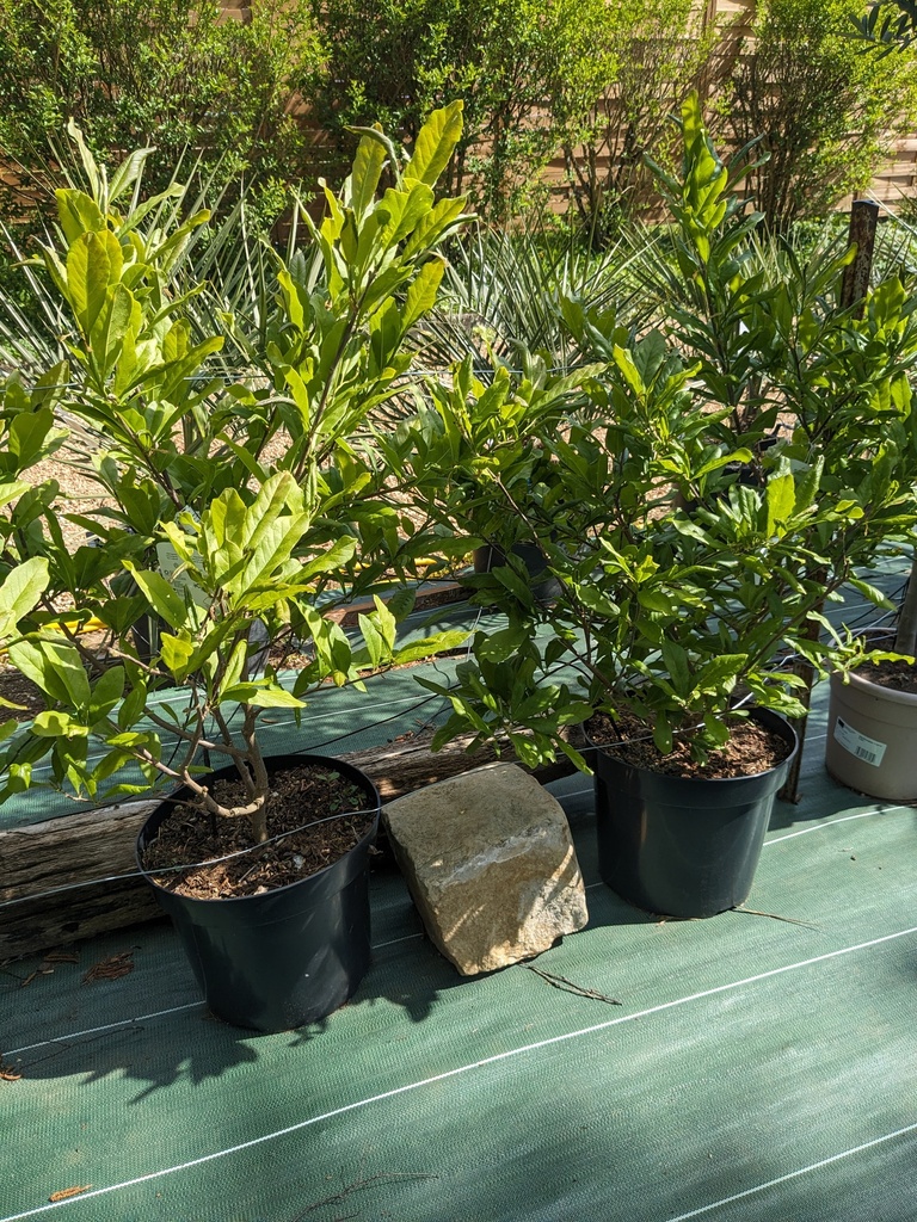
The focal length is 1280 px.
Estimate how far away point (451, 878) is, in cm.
151.8
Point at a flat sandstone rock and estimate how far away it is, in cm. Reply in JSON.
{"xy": [488, 866], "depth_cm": 153.3}
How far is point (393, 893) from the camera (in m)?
1.661
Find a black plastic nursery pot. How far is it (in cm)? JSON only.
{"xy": [278, 929], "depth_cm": 138.8}
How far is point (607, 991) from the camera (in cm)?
149.3
